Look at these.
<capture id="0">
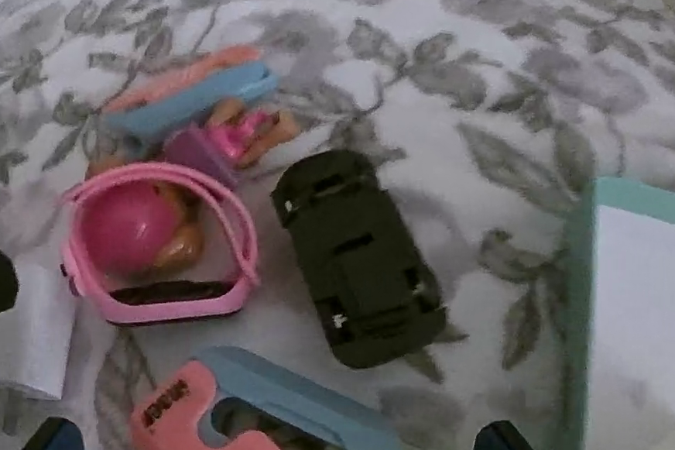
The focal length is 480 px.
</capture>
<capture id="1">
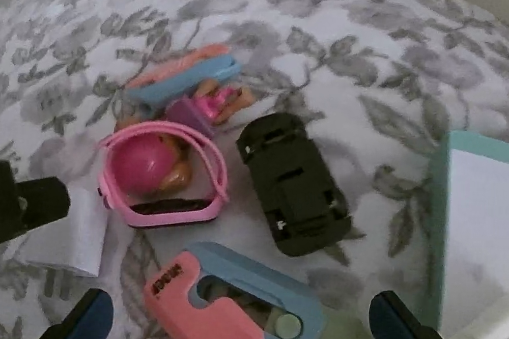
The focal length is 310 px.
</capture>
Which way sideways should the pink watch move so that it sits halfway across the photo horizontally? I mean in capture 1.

right

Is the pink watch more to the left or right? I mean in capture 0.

left

